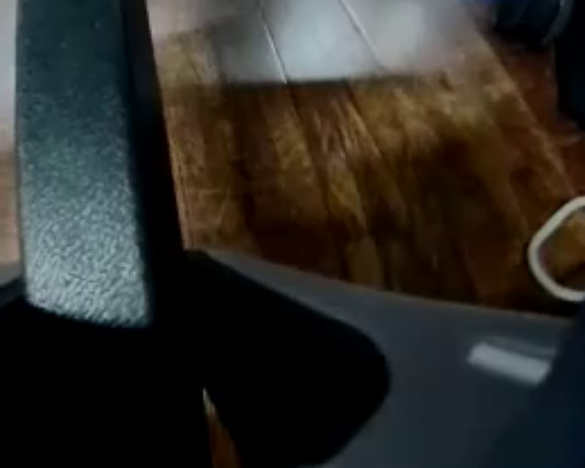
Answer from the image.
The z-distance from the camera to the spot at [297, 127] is 204 millimeters.
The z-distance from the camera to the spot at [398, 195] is 203 millimeters.
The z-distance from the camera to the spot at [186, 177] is 186 millimeters.
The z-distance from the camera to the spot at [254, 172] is 193 millimeters.
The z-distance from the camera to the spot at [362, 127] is 211 millimeters.
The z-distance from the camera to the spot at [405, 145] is 212 millimeters.
